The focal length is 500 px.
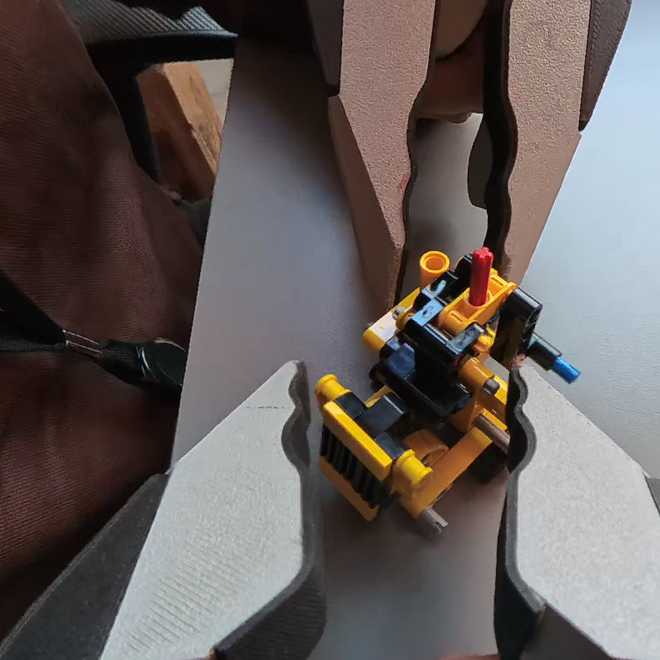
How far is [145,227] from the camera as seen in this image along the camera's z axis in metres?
0.29

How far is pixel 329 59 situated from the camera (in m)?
0.15

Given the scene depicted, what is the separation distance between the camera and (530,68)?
0.15 m

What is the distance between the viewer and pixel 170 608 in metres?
0.07

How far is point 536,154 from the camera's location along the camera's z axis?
15.2cm

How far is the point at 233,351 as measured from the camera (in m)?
0.20

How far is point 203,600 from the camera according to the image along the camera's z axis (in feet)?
0.22

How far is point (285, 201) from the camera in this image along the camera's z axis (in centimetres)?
24.0

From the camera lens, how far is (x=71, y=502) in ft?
0.66
